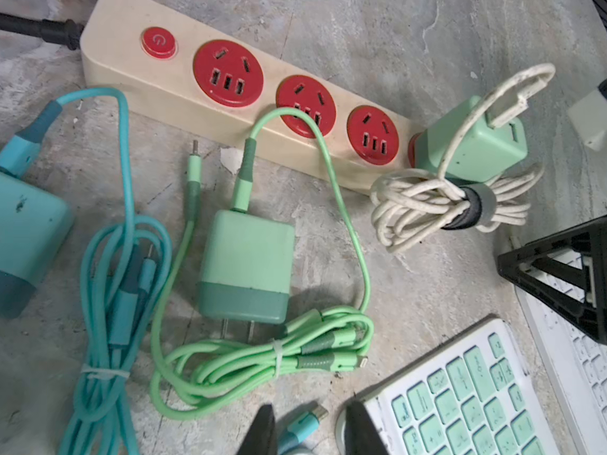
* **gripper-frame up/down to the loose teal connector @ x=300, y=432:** Down by 3.2 inches.
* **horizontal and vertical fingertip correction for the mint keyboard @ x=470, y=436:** Right by 3.8 inches, down by 4.9 inches.
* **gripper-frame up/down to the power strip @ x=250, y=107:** Up by 1.9 inches.
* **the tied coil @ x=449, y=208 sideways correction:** Right by 2.7 inches.
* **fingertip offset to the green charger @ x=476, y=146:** Right by 3.3 inches, up by 1.3 inches, forward by 4.5 inches.
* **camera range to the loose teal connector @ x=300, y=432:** 6.9 inches.
